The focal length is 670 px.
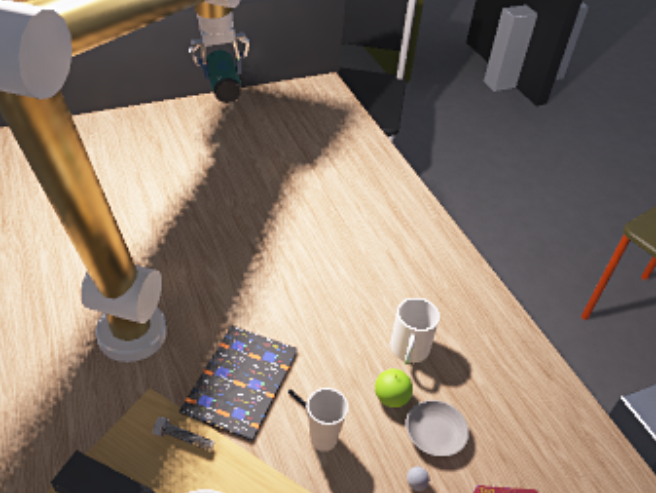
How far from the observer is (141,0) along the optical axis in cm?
100.4

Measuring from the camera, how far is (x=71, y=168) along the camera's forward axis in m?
0.93

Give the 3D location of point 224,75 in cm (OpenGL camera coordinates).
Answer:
(-23.0, 38.1, -147.3)

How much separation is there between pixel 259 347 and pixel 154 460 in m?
0.30

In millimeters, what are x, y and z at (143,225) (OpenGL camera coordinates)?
(-447, 51, -1596)

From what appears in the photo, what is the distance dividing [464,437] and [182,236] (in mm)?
786

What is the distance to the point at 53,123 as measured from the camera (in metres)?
0.86

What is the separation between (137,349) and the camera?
1.30 metres

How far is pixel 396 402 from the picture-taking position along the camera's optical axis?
124.8cm

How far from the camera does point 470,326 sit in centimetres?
144.2

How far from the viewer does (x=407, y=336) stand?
1.31 meters

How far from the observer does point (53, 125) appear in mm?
859

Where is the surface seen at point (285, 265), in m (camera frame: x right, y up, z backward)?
(-0.100, -0.045, -1.532)

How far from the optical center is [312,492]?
1.16 meters
